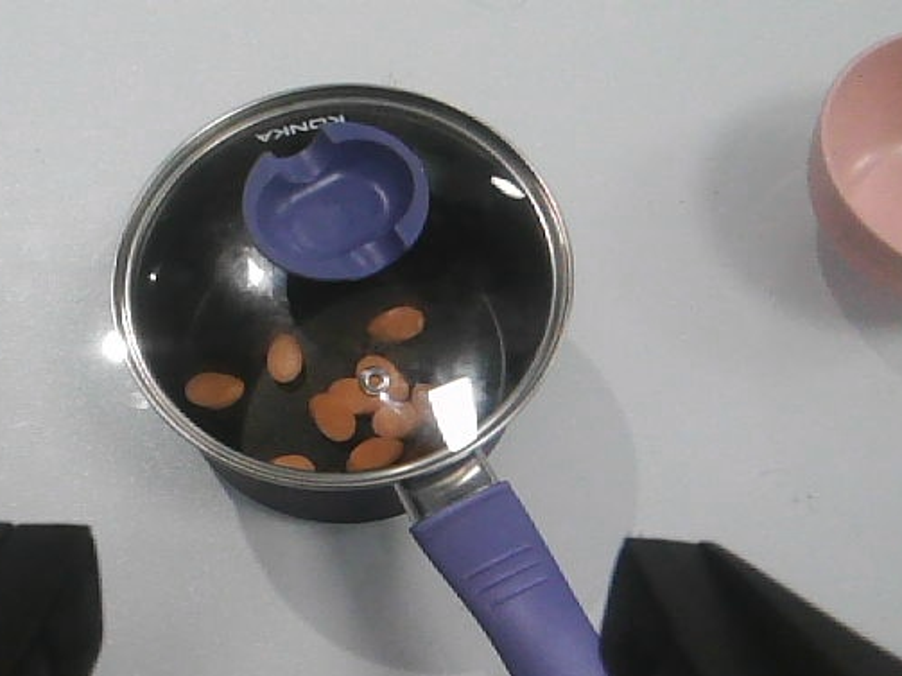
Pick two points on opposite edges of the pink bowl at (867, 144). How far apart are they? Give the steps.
True size ~ 9.9 cm
Edges: (864, 54), (864, 273)
Size in the image = 273 - 54 = 219 px
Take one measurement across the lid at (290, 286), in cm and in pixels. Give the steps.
True size ~ 16.8 cm
Edges: (115, 286), (569, 286)
Size in the image = 569 - 115 = 454 px
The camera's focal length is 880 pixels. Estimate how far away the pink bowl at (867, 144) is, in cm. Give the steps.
Depth = focal length * true size / size in the image = 880 * 9.9 / 219 = 39.8 cm
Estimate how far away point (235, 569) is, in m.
0.377
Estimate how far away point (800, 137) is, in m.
0.447
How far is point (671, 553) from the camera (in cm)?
10.1
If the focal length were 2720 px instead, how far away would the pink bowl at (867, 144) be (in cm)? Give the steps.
Depth = focal length * true size / size in the image = 2720 * 9.9 / 219 = 123.0 cm
